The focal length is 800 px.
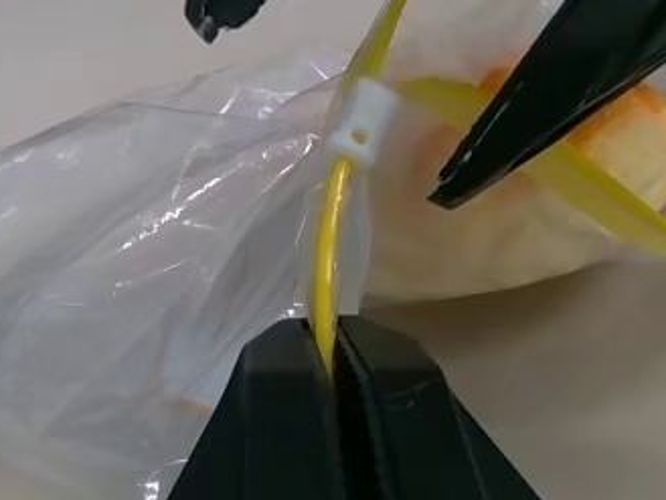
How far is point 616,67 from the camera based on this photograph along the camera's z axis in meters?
0.10

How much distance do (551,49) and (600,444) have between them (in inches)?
3.94

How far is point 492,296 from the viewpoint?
0.20m

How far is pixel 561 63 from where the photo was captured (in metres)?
0.10

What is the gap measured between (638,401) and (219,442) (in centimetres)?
12.8

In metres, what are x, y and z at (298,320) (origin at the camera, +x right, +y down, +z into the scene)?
(-0.004, 0.008, 0.095)

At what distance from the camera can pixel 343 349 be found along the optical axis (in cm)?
8.7

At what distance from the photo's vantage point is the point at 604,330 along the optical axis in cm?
19.1

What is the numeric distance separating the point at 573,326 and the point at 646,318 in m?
0.02

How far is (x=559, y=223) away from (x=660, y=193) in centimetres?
3.0

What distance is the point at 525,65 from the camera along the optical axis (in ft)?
0.33

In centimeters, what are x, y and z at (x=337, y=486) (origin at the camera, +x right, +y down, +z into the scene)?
(0.0, 2.0, 6.6)

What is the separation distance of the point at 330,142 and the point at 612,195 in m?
0.06

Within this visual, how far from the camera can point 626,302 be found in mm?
195

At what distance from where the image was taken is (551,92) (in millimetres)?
100

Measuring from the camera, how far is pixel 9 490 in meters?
0.20

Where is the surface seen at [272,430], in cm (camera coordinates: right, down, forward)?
(-0.6, 1.6, 7.1)
